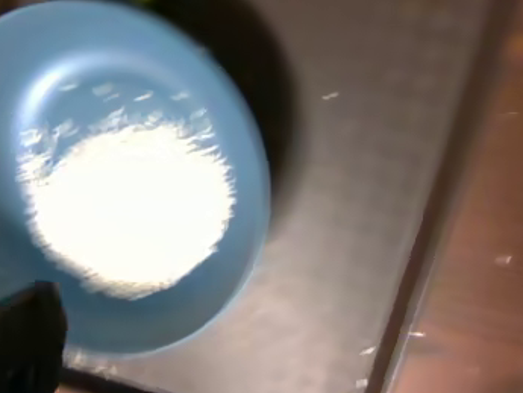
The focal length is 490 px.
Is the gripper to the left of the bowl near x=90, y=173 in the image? No
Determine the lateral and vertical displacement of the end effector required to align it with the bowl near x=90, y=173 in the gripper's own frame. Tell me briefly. Move 5.3 inches left and 3.1 inches down.
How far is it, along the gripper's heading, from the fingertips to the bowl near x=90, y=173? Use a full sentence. Depth-wise, along the approach, the bowl near x=90, y=173 lies in front of the fingers by 8.1 inches.
